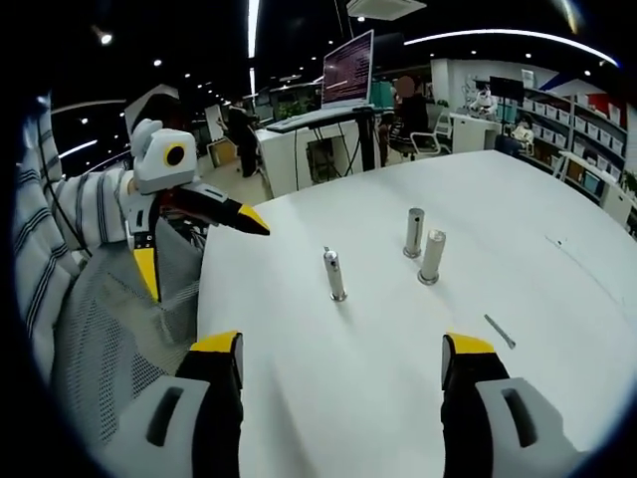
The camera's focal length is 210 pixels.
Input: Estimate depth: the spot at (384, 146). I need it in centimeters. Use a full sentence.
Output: From the lens, the spot at (384, 146) is about 208.7 cm away.
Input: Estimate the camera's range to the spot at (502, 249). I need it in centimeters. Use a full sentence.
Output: From where the picture was taken, the spot at (502, 249) is about 24.7 cm away.
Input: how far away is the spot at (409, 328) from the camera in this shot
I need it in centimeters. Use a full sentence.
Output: The distance from the camera to the spot at (409, 328) is 19.0 cm.
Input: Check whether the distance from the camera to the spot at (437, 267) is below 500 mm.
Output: Yes.
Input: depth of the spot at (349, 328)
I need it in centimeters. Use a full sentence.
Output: The z-distance from the camera to the spot at (349, 328) is 20.3 cm.
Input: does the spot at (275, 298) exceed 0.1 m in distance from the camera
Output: Yes.
